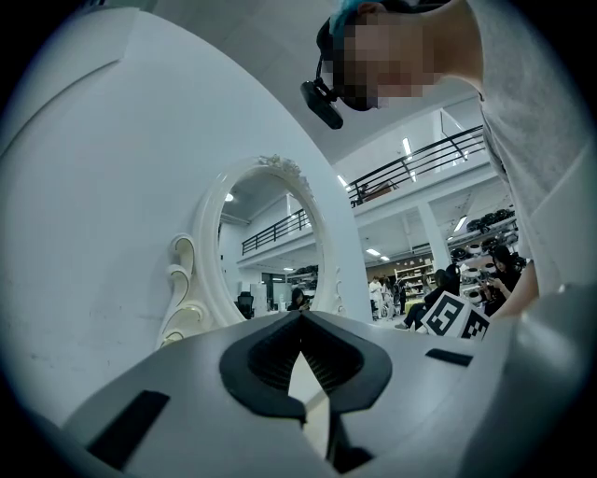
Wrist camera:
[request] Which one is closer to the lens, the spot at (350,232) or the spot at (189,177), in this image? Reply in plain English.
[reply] Pretty sure it's the spot at (189,177).
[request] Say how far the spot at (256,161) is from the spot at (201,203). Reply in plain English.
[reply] Around 249mm.
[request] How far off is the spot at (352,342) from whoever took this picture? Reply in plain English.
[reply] 59mm or so.
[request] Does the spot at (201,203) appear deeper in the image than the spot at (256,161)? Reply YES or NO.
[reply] NO
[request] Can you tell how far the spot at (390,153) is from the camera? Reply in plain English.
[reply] Approximately 3195mm.
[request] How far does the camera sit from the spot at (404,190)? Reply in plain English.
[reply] It's about 2359mm away.
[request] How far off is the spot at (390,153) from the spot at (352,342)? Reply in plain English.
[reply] Around 4780mm.
